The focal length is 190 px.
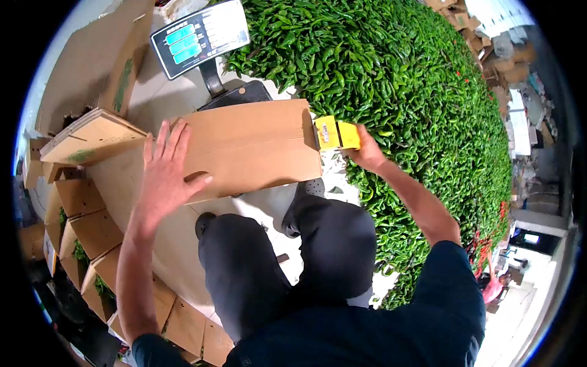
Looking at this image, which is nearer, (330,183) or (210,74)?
(210,74)

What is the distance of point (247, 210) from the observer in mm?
693

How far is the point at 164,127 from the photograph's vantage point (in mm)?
268

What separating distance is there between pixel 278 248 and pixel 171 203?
0.551 m

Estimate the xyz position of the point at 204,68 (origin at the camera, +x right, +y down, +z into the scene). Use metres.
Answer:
(-0.308, -0.383, 0.467)

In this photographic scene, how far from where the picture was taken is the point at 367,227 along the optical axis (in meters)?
0.281

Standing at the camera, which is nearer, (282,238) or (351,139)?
(351,139)

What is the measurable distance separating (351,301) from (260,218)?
477 millimetres

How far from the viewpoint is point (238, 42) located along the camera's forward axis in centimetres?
36.5

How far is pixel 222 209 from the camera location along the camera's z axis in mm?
663

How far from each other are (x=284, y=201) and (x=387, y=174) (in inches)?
17.00

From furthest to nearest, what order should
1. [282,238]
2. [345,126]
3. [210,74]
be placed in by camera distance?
[282,238], [210,74], [345,126]

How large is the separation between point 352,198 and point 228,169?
62.6 centimetres

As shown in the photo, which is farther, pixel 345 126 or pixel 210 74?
pixel 210 74

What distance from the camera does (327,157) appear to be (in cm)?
77.4

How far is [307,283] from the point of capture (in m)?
0.310

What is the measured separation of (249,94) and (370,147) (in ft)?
1.431

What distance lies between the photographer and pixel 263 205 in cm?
72.0

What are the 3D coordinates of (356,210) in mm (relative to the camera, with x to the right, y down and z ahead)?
(91, 40, 286)

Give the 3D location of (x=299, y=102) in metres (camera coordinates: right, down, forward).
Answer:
(0.001, -0.170, 0.356)

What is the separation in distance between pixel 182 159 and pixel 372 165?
414 mm

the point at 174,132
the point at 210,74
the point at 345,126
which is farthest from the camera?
the point at 210,74

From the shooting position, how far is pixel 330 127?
0.337 m
